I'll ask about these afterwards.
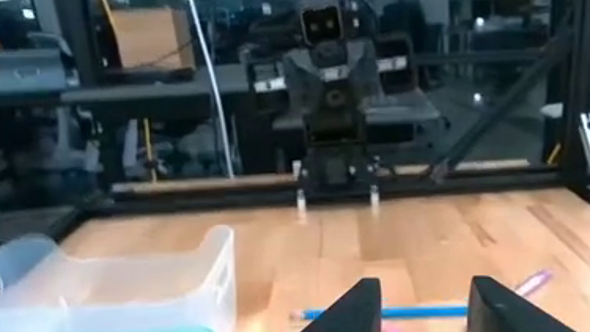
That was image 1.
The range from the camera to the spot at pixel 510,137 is 0.76 m.
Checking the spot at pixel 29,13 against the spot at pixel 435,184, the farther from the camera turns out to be the spot at pixel 29,13.
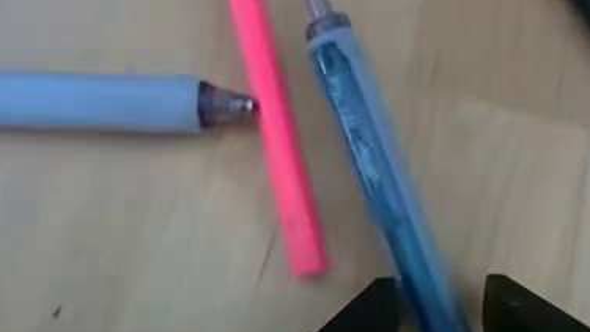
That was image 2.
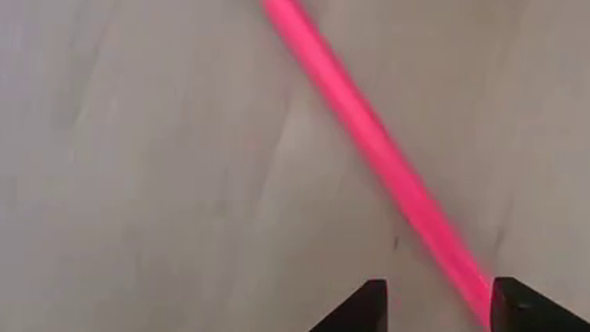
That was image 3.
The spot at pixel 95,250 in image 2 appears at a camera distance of 0.10 m.
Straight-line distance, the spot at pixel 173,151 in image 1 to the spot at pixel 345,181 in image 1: 2.10 m.
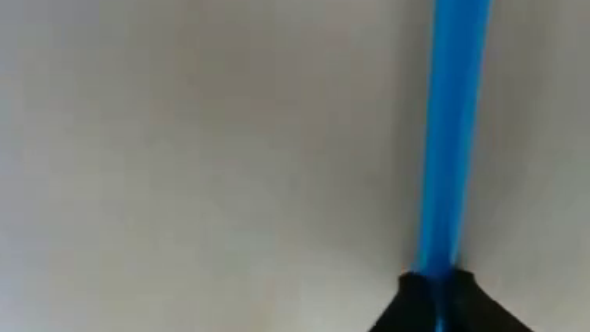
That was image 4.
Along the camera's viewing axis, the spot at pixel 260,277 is 0.10 m out.
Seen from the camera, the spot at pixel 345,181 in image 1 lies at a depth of 0.75 m.
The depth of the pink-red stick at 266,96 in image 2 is 0.10 m.
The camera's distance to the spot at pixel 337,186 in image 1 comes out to 0.75 m.
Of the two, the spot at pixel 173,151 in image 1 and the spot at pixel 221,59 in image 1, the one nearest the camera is the spot at pixel 221,59 in image 1.
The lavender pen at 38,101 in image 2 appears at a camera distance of 0.10 m.
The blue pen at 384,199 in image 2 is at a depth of 0.10 m.
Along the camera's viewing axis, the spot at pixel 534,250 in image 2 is 0.10 m out.
